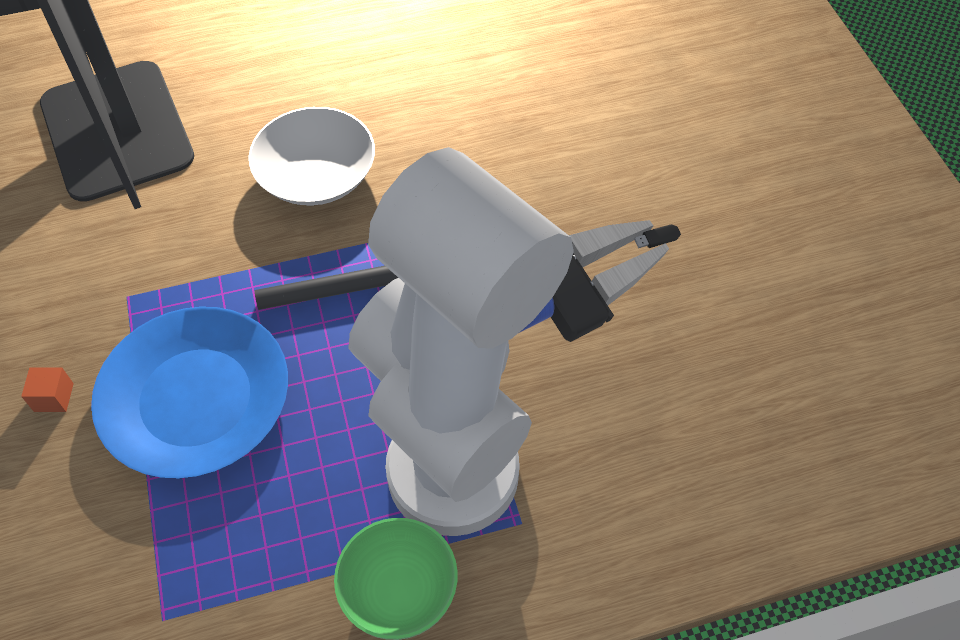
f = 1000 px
Give me the range from the camera to the monitor at 135,126.
Answer: Approximately 53.3 inches.
What depth would a depth sensor at the camera report for the plug at 658,236?
Answer: Roughly 43.2 inches from the viewpoint.
whats closer to the camera the bowl at 312,155 or point 393,438
Answer: Pretty sure it's point 393,438.
Need to know if point 74,128 is further from the camera than point 517,520. True or false?
Answer: True.
Is point 63,85 or is point 345,591 the farther one from the camera?
Answer: Point 63,85 is further.
Point 745,567 — depth?
Answer: Depth: 41.3 inches.
